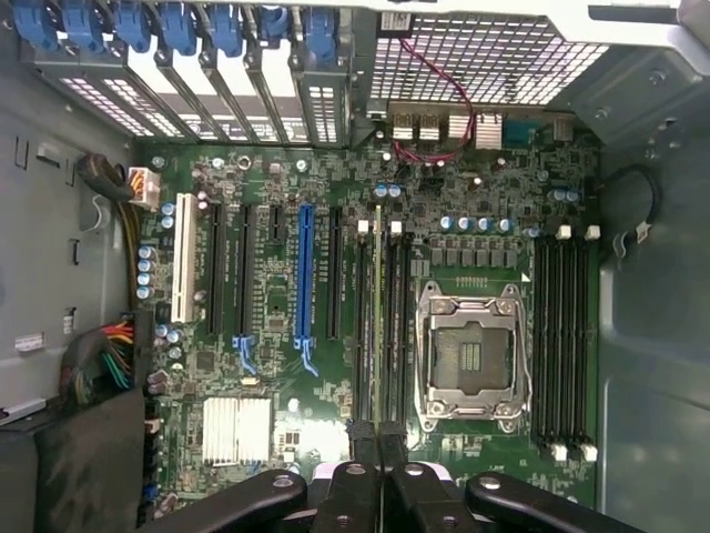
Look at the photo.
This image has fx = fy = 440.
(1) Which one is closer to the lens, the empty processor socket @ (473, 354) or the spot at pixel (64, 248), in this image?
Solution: the spot at pixel (64, 248)
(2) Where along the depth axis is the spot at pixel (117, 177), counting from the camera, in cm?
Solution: 26.6 centimetres
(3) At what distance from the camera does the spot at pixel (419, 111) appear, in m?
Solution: 0.284 metres
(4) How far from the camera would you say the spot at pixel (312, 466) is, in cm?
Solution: 29.7 centimetres
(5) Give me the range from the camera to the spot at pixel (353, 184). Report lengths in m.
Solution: 0.306 metres
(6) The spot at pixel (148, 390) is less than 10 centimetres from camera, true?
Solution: no
